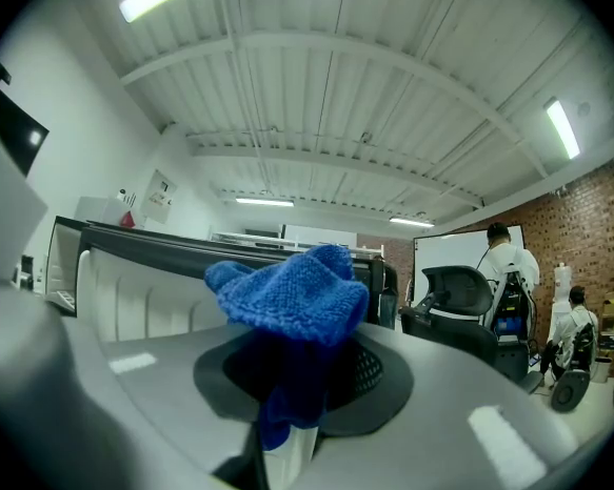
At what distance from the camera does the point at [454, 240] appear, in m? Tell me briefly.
Depth: 1.30 metres.
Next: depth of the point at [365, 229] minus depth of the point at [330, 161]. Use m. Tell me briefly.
Just about 1.67 metres.
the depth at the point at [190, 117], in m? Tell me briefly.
About 1.46 metres from the camera.
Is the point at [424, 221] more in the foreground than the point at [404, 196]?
Nope
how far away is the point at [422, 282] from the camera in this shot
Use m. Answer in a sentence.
It's about 1.48 metres away.
